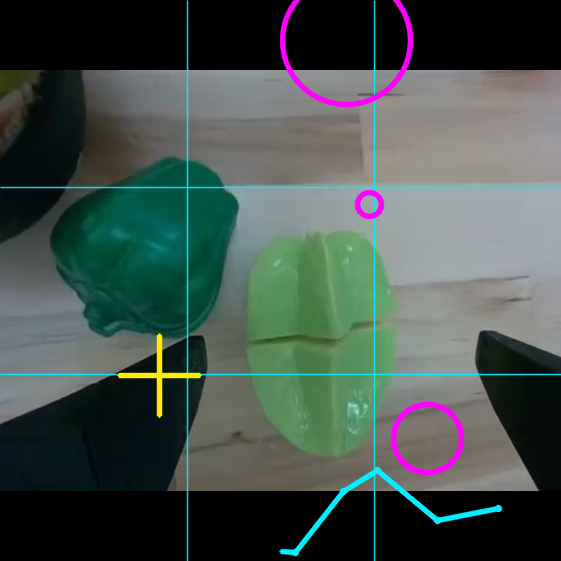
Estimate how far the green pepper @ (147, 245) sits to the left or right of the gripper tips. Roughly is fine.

Left: 52 mm

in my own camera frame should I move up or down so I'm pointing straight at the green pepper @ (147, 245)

Up

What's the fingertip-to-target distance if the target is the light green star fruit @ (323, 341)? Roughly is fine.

About 8 mm

